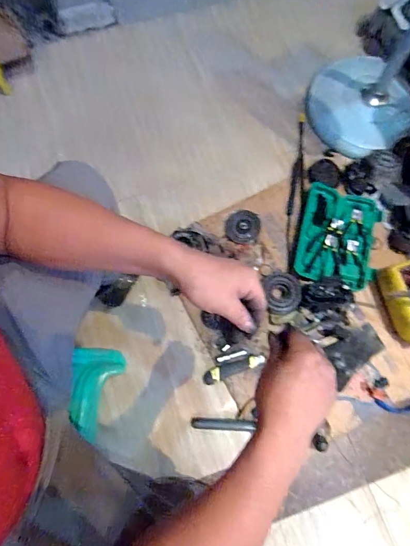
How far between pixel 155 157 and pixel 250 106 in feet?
1.192

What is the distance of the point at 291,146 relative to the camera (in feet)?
3.545

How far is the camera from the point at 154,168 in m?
1.205

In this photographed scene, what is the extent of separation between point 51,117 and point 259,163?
75.0 cm

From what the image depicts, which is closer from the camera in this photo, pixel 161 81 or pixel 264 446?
pixel 264 446

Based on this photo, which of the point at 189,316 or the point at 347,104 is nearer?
the point at 189,316

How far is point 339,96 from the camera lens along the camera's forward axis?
1110 millimetres

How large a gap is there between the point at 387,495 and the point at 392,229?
716 millimetres

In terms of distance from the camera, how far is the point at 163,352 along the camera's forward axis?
2.870 feet

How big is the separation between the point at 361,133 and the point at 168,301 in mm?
806

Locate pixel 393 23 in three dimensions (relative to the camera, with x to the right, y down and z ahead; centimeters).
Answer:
(62.4, -81.9, 115.2)

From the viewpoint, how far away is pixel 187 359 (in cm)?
86.4

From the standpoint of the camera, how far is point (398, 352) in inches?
33.53

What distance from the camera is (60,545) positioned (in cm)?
35.9

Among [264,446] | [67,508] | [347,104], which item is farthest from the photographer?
[347,104]

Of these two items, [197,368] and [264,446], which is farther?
[197,368]

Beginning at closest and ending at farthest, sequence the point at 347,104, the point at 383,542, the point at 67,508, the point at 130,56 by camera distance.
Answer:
the point at 67,508, the point at 383,542, the point at 347,104, the point at 130,56

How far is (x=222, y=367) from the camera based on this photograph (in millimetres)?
840

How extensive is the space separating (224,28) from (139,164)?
541 millimetres

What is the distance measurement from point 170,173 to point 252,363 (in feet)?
2.358

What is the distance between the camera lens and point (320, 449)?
2.452 ft

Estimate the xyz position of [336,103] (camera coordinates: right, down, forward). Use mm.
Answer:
(427, -543, 1107)

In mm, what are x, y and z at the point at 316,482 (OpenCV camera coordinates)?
(275, 518, 756)
